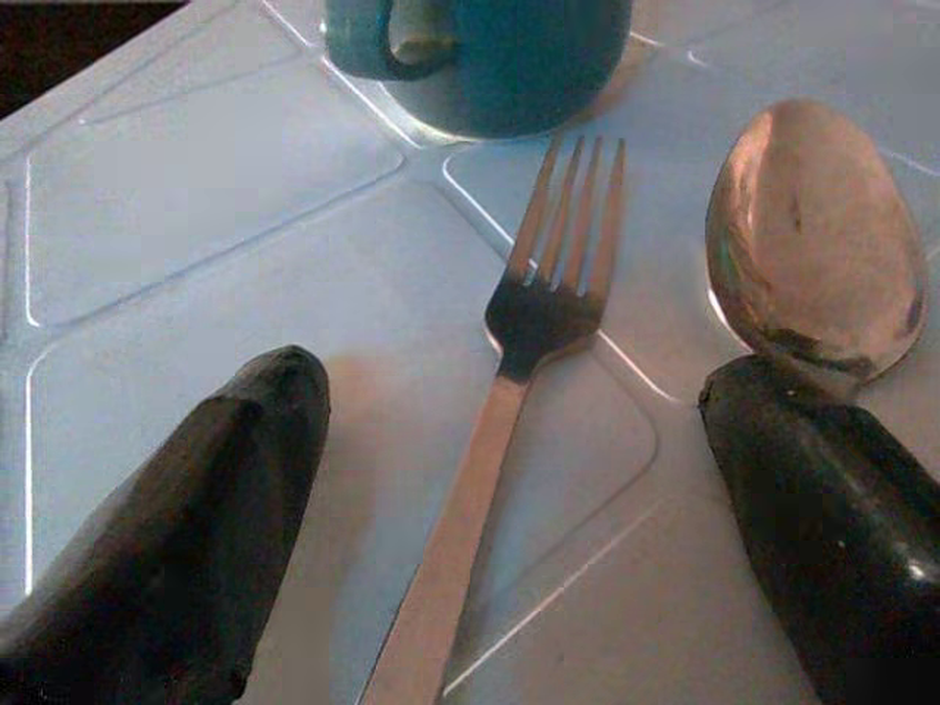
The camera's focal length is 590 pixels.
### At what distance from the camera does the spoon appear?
11 centimetres

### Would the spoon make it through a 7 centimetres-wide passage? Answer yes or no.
yes

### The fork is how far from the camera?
11 centimetres

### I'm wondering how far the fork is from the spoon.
6 centimetres

